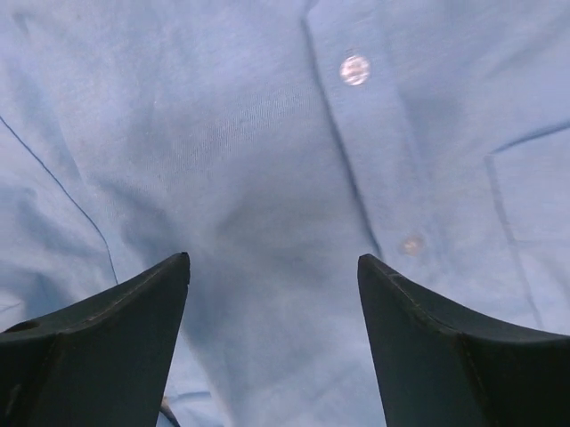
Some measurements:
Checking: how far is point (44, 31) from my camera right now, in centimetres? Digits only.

16.3

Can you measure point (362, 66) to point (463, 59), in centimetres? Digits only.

4.0

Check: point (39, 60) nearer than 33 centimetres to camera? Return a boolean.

true

